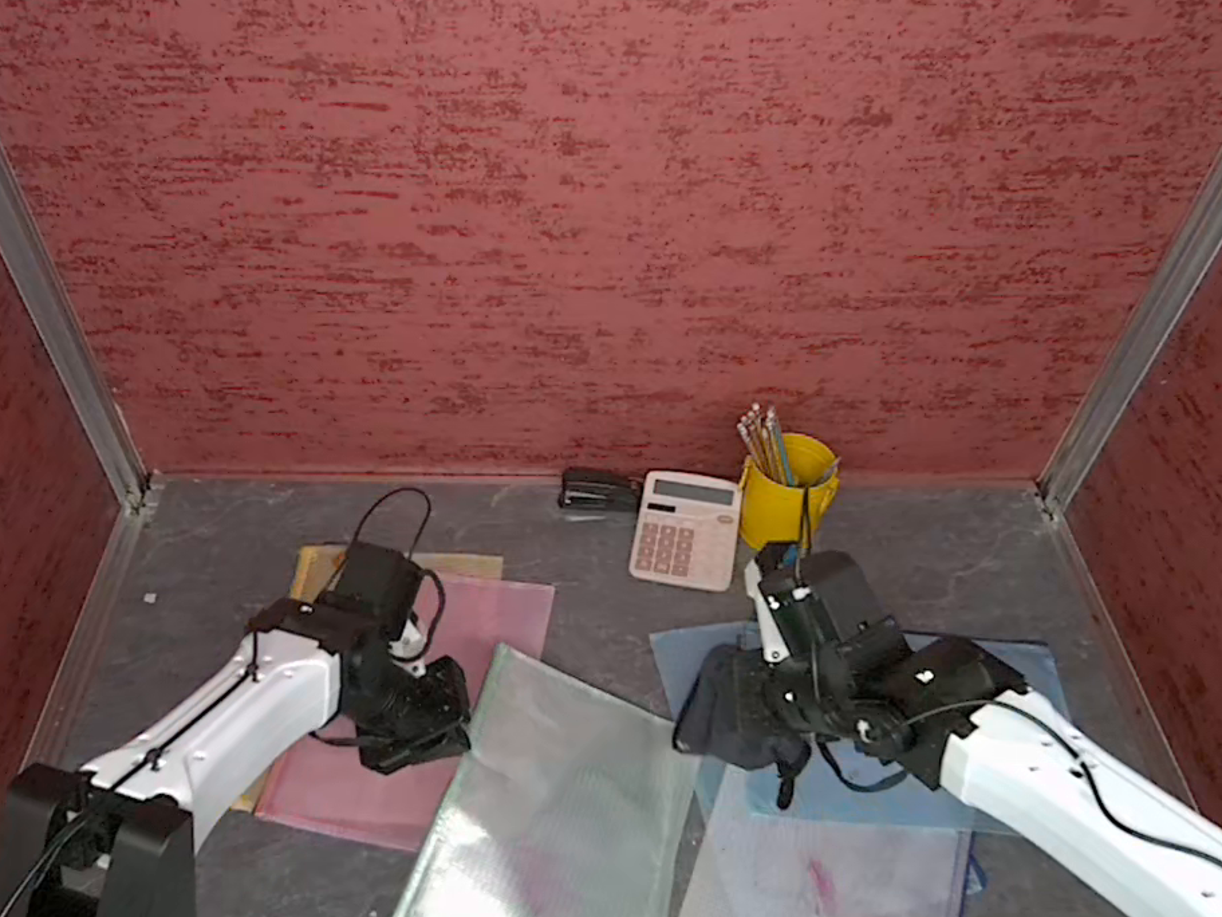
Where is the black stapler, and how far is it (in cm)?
(584, 492), 120.4 cm
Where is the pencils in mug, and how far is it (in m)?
(761, 432), 1.056 m
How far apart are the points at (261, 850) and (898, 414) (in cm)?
86.8
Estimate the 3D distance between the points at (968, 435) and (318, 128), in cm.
82.2
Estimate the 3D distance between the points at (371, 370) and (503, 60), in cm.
38.6
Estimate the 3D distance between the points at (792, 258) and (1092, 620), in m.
0.569
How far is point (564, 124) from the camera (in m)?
0.898
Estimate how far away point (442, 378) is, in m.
1.139
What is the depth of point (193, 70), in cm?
87.0
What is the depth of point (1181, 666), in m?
1.040
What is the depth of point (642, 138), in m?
0.912
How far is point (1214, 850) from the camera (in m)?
0.464
